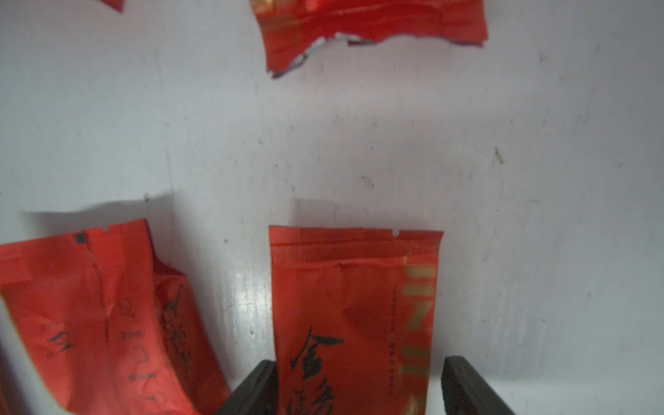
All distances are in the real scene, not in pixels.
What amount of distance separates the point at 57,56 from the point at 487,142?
12.9 centimetres

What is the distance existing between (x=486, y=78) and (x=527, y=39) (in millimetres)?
14

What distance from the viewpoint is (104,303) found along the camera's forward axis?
0.078 metres

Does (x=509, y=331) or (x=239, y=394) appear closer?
(x=239, y=394)

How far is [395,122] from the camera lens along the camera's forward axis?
7.8 centimetres

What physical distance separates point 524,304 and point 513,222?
0.029 metres

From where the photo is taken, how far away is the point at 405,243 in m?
0.080

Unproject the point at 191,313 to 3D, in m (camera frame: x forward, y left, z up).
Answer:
(0.087, 0.048, -0.034)

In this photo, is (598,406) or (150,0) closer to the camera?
(150,0)

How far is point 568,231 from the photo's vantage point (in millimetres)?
83

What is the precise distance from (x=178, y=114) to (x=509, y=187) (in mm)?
104

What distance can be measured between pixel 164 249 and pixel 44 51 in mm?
62

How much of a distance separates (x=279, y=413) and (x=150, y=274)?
57 millimetres

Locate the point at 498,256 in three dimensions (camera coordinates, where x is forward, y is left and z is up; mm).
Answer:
(85, -56, -15)

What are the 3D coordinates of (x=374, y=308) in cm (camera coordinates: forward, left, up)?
(7.7, -1.3, -2.9)

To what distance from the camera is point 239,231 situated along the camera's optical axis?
8.6cm

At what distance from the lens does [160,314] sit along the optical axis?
3.02 inches

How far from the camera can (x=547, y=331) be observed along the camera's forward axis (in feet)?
0.296

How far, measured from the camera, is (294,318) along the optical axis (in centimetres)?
7.7

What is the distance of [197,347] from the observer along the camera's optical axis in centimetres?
8.7

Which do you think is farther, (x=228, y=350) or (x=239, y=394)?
(x=228, y=350)
